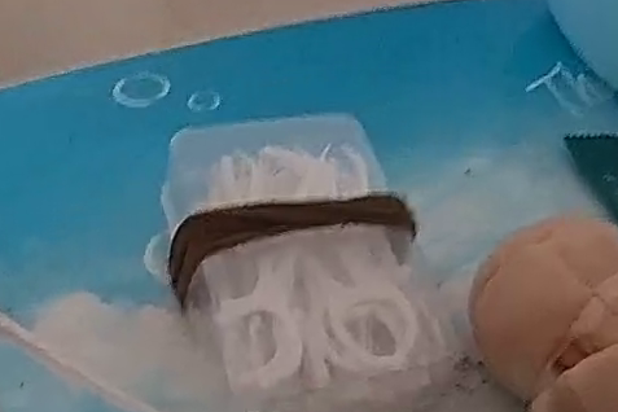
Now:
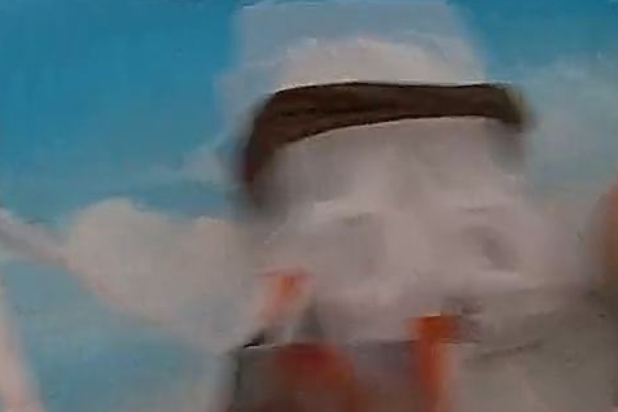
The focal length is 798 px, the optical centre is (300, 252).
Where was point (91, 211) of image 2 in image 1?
[55, 303]
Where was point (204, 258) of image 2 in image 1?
[147, 342]
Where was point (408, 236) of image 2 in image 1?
[305, 327]
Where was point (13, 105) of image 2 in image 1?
out of view
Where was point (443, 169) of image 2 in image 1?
[336, 268]
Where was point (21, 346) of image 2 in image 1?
out of view
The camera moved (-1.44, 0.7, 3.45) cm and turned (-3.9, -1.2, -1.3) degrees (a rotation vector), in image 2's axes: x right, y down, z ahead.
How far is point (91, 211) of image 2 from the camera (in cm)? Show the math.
In image 1: (55, 303)
Lens distortion: too large to triangulate
Depth: about 16.7 cm
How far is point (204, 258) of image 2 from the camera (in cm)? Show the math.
In image 1: (147, 342)
Lens distortion: small
With the camera's turn undone = (147, 342) rotated by (3.9, 1.2, 1.3) degrees = (164, 284)
Disparity in x = 164 - 204 = -40 px
Pixels from centre = 164 - 300 = -136 px
Depth = (focal length * move right - pixels from centre * move ahead) / disparity = (798 * (-1.44) - (-136) * 3.45) / (-40) = (-1149.12 - (-469.2)) / (-40) = -679.92 / (-40) = 17.0 cm
